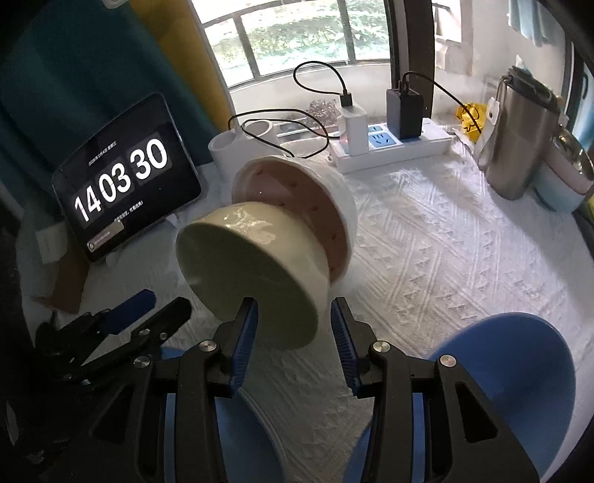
depth of the surface at (147, 205)
Answer: 27.4 cm
Tell me the distance from the viewpoint to the surface at (206, 326).
Answer: 20.0 cm
So how far away from us is the surface at (320, 406) in this picture?
Answer: 14.3 cm
Check whether the distance from the camera to the surface at (110, 245) is below 10 cm.
Answer: no
what's the real distance the surface at (446, 228) to the surface at (110, 245)
Answer: 45.6 cm
Which would the camera see as farther away: the surface at (446, 228) or the surface at (106, 207)?
Answer: the surface at (106, 207)
